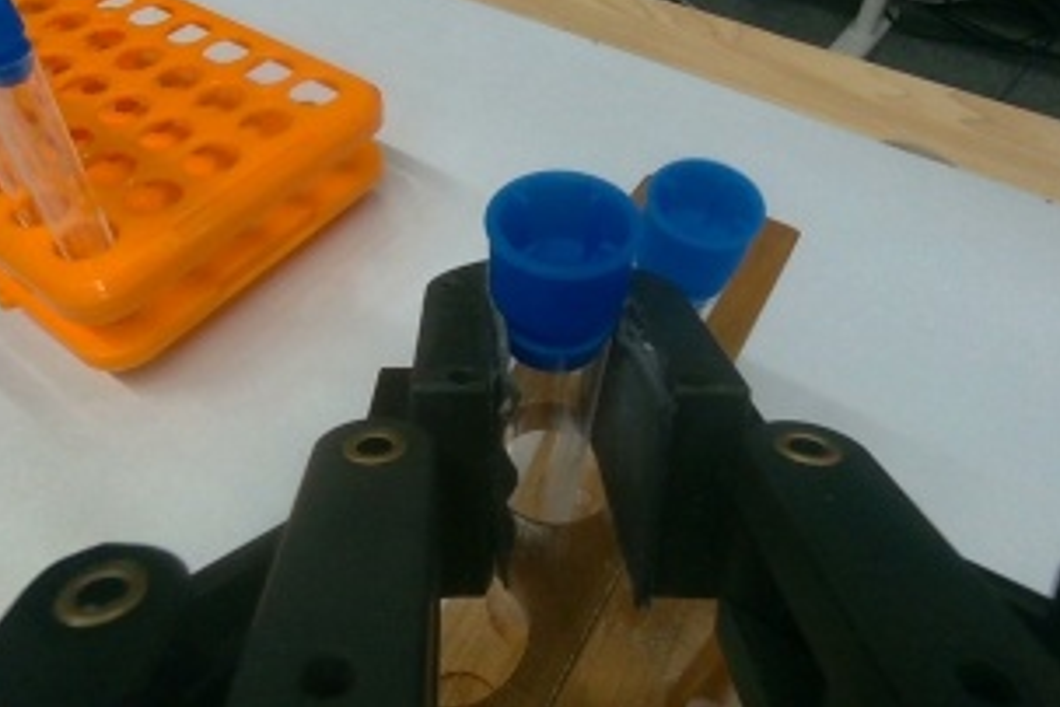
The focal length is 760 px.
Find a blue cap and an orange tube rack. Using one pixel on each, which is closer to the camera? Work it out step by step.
Blue cap: pixel (704, 204), depth: about 8.9 cm
Orange tube rack: pixel (222, 124), depth: about 24.4 cm
Compare the depths: 8.9 < 24.4
Answer: blue cap
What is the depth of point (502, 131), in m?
0.321
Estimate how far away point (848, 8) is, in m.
1.630
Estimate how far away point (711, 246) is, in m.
0.085
